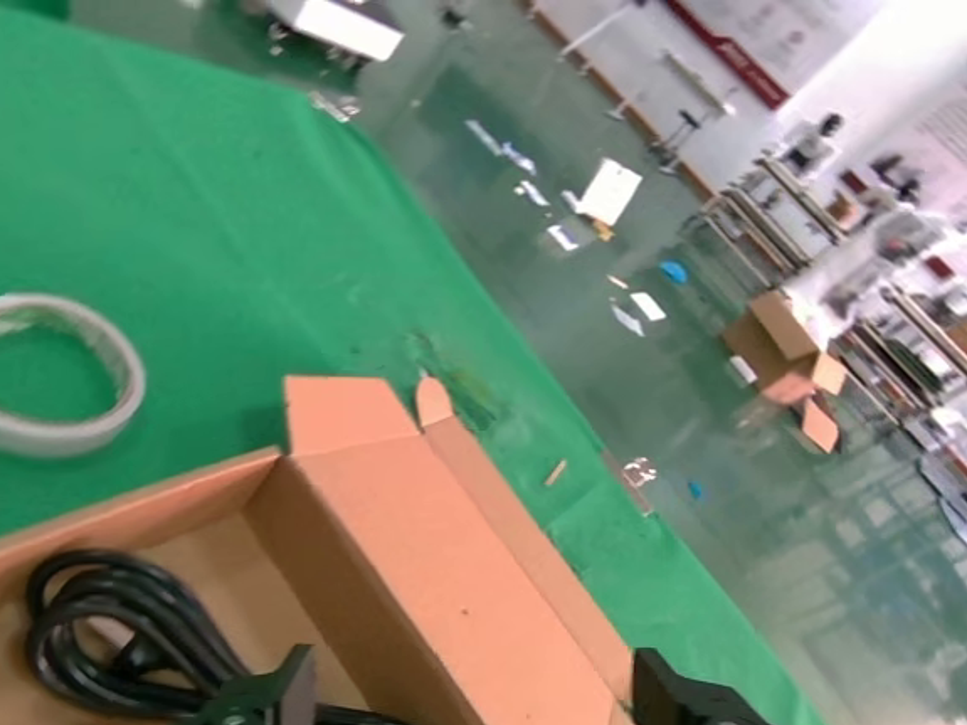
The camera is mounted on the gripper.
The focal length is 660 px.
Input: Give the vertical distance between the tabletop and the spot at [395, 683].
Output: about 0.022 metres
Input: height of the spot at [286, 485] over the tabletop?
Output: about 0.037 metres
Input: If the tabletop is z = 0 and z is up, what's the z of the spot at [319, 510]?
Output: about 0.044 metres
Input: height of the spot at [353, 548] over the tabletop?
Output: about 0.046 metres
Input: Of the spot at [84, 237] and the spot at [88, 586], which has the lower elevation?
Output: the spot at [84, 237]
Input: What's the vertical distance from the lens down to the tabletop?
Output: about 0.286 metres
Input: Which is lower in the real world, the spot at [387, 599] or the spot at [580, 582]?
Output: the spot at [580, 582]
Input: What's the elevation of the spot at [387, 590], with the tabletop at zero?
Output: about 0.047 metres
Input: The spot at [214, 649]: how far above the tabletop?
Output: about 0.033 metres
